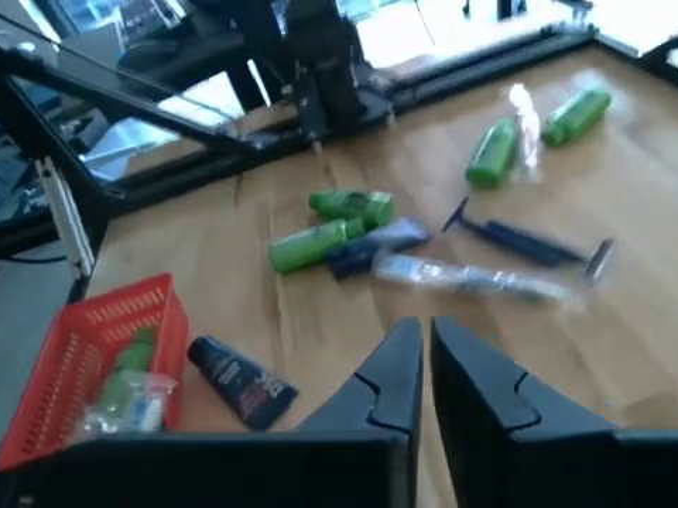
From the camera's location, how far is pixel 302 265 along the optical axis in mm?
473

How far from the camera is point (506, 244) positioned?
15.77 inches

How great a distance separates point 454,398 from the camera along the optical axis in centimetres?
8.1

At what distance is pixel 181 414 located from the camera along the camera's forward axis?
391 mm

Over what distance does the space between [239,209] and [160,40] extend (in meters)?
0.539

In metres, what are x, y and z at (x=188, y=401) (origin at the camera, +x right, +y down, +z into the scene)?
(-0.125, 0.124, 0.398)

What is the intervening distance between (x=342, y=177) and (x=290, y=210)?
0.256 feet

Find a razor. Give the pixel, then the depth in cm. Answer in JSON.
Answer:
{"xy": [534, 247], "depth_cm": 38.7}

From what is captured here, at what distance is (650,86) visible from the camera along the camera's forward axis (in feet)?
1.659

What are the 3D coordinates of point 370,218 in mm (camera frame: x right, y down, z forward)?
(34, -37, 465)

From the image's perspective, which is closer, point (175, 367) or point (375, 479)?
point (375, 479)

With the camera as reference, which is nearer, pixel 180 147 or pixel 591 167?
pixel 591 167

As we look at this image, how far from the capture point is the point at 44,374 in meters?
0.401

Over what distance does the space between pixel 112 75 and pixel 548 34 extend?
0.618m

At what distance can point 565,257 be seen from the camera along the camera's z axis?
37.1 cm

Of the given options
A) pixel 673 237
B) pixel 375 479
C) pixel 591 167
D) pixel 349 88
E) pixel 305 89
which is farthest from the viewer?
pixel 305 89

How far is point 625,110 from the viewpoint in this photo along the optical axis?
1.605 feet

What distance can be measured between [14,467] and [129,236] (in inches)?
13.06
